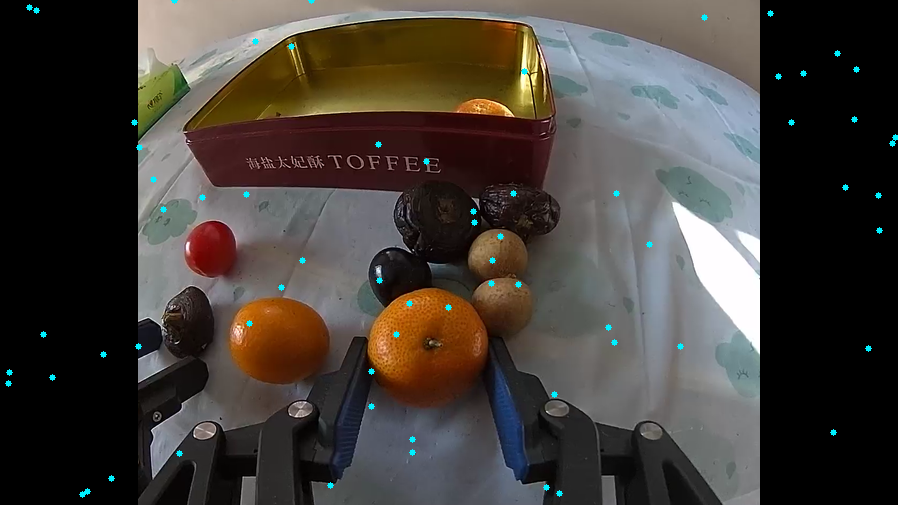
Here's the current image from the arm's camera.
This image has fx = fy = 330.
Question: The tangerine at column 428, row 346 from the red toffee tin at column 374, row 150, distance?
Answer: approx. 103mm

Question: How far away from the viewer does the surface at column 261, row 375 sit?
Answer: approx. 103mm

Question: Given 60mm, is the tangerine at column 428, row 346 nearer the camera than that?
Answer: no

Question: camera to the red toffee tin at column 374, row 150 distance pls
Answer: approx. 156mm

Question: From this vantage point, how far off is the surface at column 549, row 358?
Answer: approx. 125mm

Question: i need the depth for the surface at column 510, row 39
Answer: approx. 245mm

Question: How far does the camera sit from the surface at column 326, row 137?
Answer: approx. 151mm

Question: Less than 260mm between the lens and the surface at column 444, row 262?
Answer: yes

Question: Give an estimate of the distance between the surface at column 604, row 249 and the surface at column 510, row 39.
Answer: approx. 208mm

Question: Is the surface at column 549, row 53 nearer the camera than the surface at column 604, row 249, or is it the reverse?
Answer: the surface at column 604, row 249

